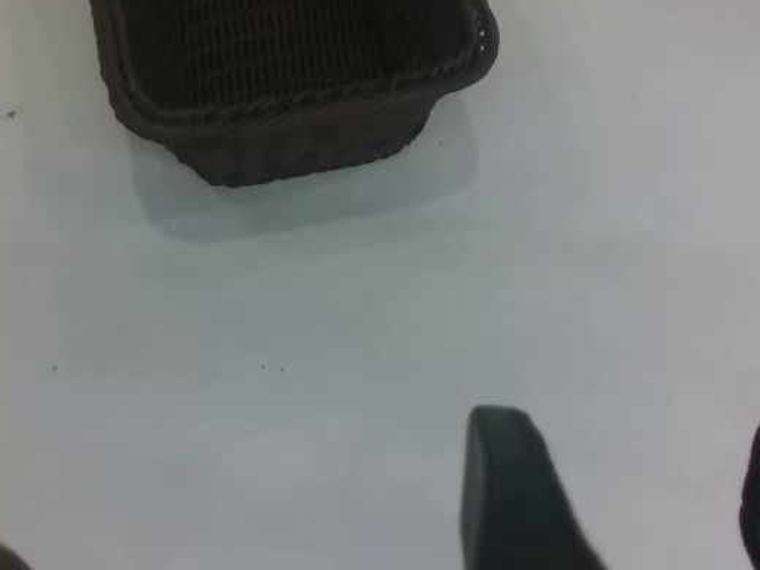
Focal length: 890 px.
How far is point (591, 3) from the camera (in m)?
0.596
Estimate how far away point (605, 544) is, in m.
0.418
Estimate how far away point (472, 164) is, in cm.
52.9
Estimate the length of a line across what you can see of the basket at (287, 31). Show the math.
Physical span ~ 19.8 cm
Opposite edges: (98, 39), (497, 39)
Span in pixels = 497 - 98 = 399 px
